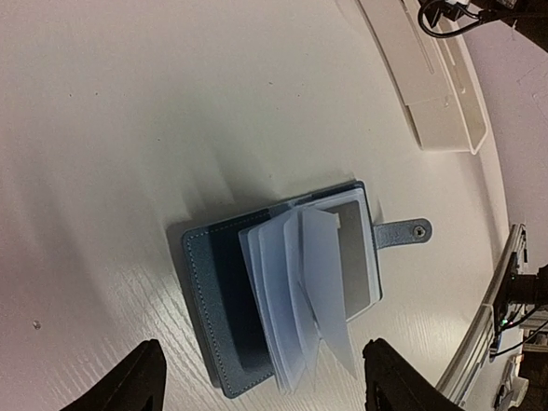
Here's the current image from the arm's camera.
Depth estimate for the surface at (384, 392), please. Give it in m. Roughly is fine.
around 0.08 meters
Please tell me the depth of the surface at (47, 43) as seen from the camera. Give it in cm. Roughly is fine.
around 12 centimeters
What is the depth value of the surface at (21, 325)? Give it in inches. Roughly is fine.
around 4 inches
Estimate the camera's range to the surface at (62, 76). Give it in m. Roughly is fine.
around 0.13 meters
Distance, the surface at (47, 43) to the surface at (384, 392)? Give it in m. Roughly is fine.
around 0.21 meters
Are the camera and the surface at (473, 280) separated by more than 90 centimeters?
no
